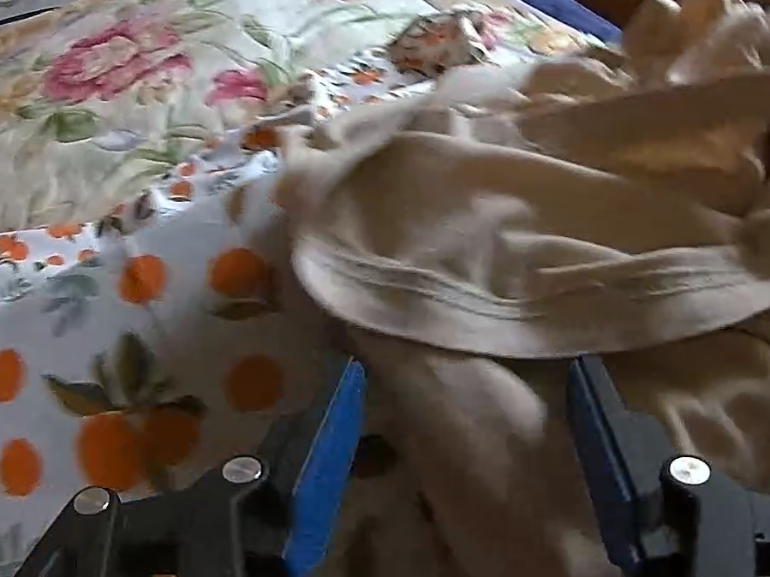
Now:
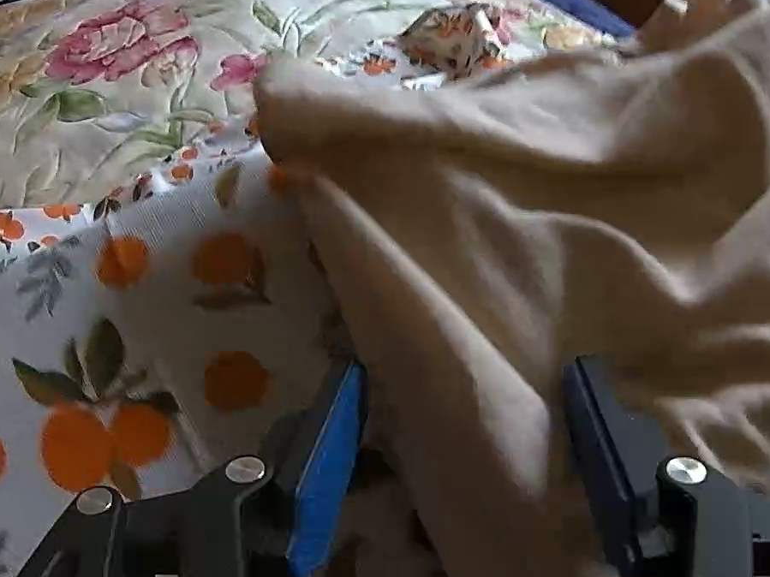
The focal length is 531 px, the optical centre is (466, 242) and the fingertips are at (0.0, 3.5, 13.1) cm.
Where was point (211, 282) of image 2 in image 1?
[228, 294]
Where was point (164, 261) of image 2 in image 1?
[182, 277]
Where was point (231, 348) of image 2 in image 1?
[251, 354]
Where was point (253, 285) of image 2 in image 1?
[265, 295]
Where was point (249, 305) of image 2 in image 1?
[264, 314]
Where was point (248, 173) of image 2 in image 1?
[254, 191]
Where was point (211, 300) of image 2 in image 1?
[230, 311]
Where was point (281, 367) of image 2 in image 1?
[294, 370]
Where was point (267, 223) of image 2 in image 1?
[274, 239]
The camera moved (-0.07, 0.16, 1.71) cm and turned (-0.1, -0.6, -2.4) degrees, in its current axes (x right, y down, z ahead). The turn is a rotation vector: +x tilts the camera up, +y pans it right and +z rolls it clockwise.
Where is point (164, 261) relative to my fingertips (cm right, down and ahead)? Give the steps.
Same point in image 1: (182, 277)
Lens distortion: too large to triangulate
Depth by eye ≈ 15.1 cm
Right of the camera ≈ -9.7 cm
Down from the camera ≈ 0.6 cm
Offset = (right, down, depth) − fingertips = (-9.7, 0.6, 15.1) − (0.0, 3.5, 13.1) = (-9.7, -2.9, 2.0) cm
Is that point where the fingertips would close? no
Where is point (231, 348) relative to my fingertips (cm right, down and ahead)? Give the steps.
Same point in image 1: (251, 354)
Lens distortion: too large to triangulate
Depth by eye ≈ 13.9 cm
Right of the camera ≈ -6.7 cm
Down from the camera ≈ 3.0 cm
Offset = (right, down, depth) − fingertips = (-6.7, 3.0, 13.9) − (0.0, 3.5, 13.1) = (-6.7, -0.5, 0.8) cm
Is that point where the fingertips would close? no
